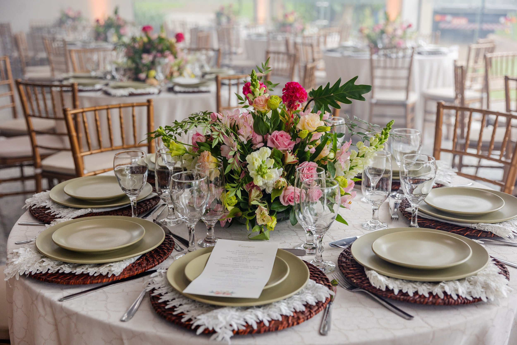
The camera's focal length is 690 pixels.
> Determine the distance from the printed menu card at <236, 269> to the silver knife at <106, 286>. Use metres.
0.26 metres.
> Give an estimate of the overall length of the wine glass at <319, 212>. Use metres.
0.18 metres.
> Who's closer to the camera, the floral centerpiece arrangement at <277, 148> or the olive green dinner plate at <266, 295>?
The olive green dinner plate.
> What's the real length of the woven rattan charger plate at <260, 325>, longest dimension (metres)?
0.30 metres.
> Edge to edge, how wide is the wine glass at <319, 212> (metres)?
0.07 metres.
> Compute the norm of the vector from the wine glass at <319, 212> to the woven rattan charger plate at <260, 325>. Use metres.
0.27 metres.
> Could you tell me how long the olive green dinner plate at <266, 295> is in the real world (metres)?
0.26 metres.
> How wide is the printed menu card, so I know how far to open the claw (metres)?
0.12 metres.
